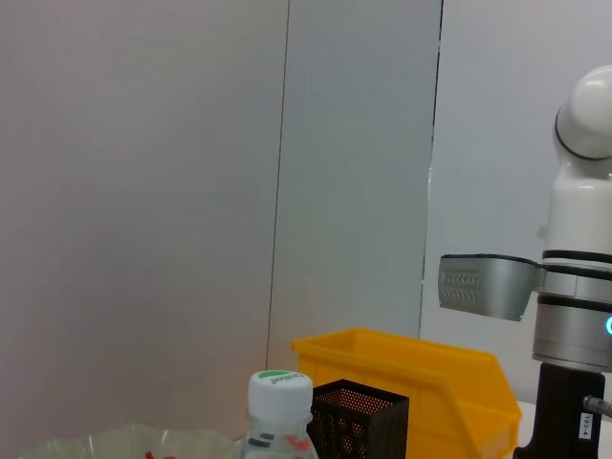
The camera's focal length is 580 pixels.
The real width of the white bottle cap at pixel 279,394 is roughly 3.1 centimeters.
The photo places the white bottle cap at pixel 279,394 at a depth of 27.9 centimeters.
